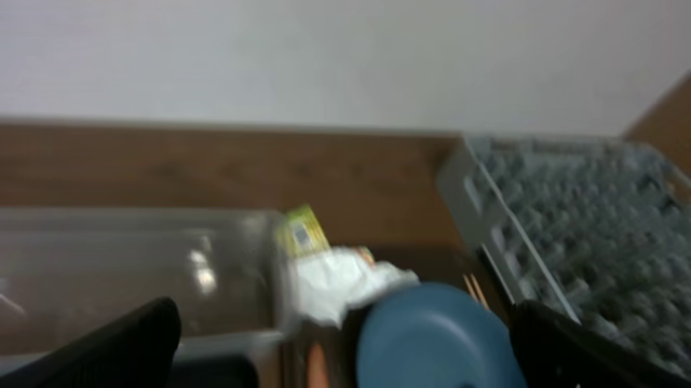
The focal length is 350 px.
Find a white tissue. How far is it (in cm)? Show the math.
Pixel: (341, 281)
Edge pixels: (333, 249), (364, 304)
Size in the image = √((364 - 333)² + (304 - 249)²) = 63 px
Physical size ≈ 7.9 cm
Depth = focal length · physical size / size in the image = 350 · 7.9 / 63 = 43.9 cm
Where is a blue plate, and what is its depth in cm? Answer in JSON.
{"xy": [433, 344], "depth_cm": 42.5}
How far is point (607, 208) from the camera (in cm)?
66.0
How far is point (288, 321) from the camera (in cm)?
30.9
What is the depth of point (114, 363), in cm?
6.9
